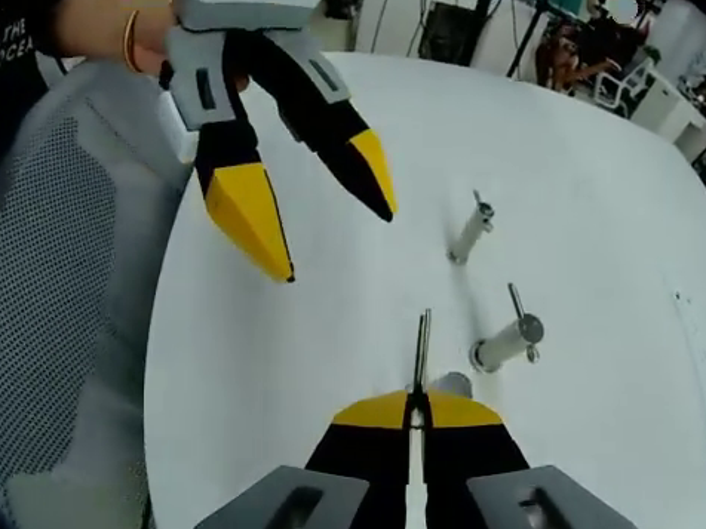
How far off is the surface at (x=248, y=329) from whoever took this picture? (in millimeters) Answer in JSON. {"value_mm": 210}
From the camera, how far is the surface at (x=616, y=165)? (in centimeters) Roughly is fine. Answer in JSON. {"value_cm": 37}
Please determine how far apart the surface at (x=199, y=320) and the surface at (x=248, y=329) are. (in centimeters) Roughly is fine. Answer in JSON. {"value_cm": 4}
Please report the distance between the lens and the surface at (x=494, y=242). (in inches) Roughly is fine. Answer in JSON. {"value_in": 10}
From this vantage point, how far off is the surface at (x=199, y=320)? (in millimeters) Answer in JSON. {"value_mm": 210}
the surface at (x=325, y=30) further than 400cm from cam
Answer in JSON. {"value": false}
